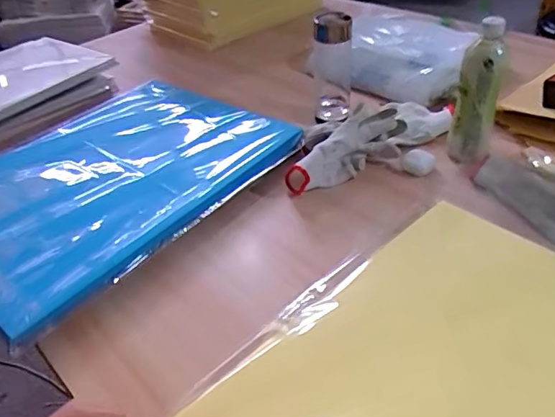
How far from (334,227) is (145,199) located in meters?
0.276

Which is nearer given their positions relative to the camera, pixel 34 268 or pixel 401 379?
pixel 401 379

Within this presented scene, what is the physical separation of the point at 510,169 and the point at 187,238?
48.3 cm

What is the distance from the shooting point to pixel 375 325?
1.751 feet

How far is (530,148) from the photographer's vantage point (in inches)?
31.67

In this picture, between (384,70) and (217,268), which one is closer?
(217,268)

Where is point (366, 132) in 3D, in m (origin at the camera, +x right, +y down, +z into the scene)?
(0.139, -0.121, 0.786)

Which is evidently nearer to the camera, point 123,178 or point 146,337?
point 146,337

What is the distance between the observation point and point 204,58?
1.260m

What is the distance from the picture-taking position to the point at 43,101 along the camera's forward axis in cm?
98.5

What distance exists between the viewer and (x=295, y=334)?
54.8 cm

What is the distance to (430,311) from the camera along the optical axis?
54.2cm

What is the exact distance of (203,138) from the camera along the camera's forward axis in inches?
34.30

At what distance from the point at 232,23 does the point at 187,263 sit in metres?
0.810

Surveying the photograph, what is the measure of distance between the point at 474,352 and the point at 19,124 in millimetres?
922

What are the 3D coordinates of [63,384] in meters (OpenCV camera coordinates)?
(-0.238, 0.196, 0.536)

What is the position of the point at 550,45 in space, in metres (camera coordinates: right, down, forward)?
(0.607, -0.365, 1.127)

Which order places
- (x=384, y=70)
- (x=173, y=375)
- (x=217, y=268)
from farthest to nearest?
(x=384, y=70)
(x=217, y=268)
(x=173, y=375)

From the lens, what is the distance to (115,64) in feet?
3.624

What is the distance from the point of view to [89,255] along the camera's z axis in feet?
2.073

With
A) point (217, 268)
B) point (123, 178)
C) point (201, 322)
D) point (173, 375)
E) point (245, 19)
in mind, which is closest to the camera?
point (173, 375)

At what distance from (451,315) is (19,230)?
22.01 inches

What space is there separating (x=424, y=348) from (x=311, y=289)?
154mm
